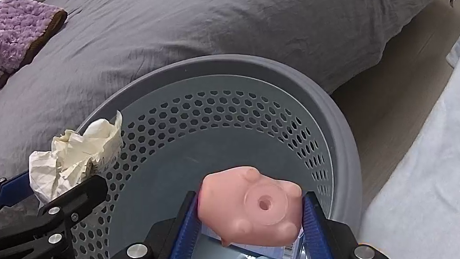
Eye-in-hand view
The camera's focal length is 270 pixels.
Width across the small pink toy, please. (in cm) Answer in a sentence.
The physical width of the small pink toy comes out to 4.2 centimetres.

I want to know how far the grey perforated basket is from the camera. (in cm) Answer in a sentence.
Measured from the camera, the grey perforated basket is 30.5 centimetres away.

